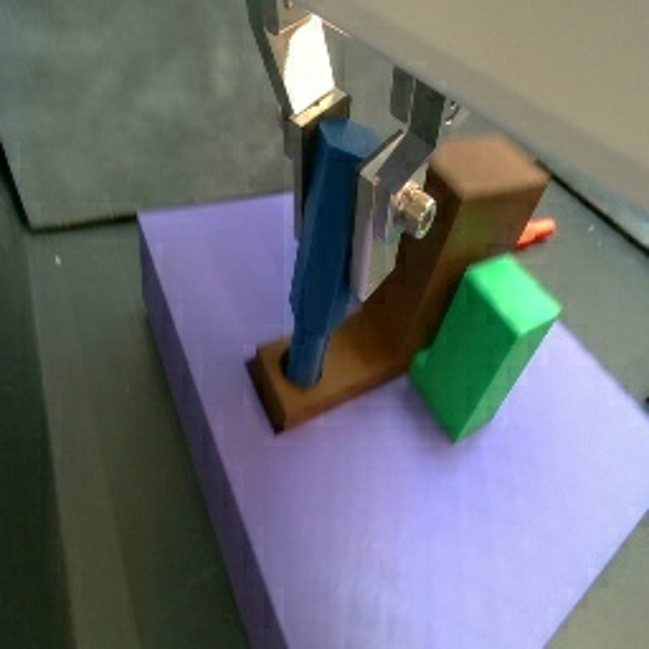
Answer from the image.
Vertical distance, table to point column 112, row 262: 0 inches
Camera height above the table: 7 inches
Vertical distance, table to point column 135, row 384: 0 inches
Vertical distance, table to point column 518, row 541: 2 inches
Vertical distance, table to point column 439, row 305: 3 inches
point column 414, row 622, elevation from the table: 2 inches
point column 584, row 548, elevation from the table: 2 inches
